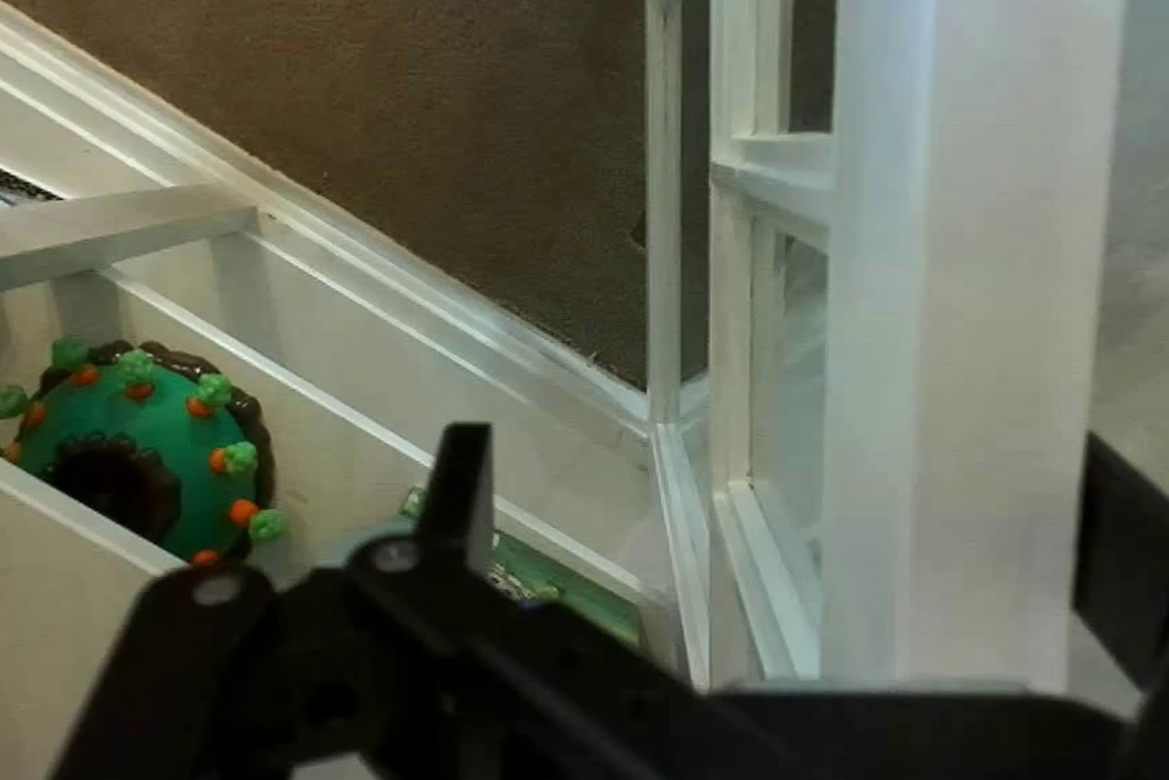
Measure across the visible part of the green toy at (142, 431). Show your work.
Physical size ≈ 18.4 cm
Opposite edges: (43, 374), (270, 504)
Size in pixels = √((270 − 43)² + (504 − 374)²) = 262 px
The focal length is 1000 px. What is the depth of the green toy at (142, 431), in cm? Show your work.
Distance = focal length × physical size ÷ size in pixels = 1000 × 18.4 ÷ 262 = 70.2 cm
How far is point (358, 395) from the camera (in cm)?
104.9
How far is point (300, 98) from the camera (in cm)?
108.4
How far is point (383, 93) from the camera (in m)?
1.08
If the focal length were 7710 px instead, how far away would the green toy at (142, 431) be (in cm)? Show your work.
Distance = focal length × physical size ÷ size in pixels = 7710 × 18.4 ÷ 262 = 541.5 cm
